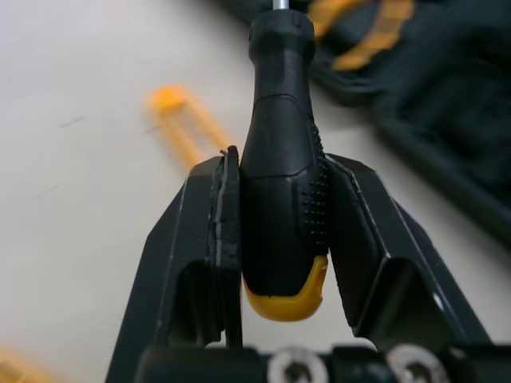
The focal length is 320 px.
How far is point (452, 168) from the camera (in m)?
0.19
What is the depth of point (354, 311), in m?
0.07
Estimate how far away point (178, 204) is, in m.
0.07
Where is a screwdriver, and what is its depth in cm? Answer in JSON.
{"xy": [284, 185], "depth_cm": 8.0}
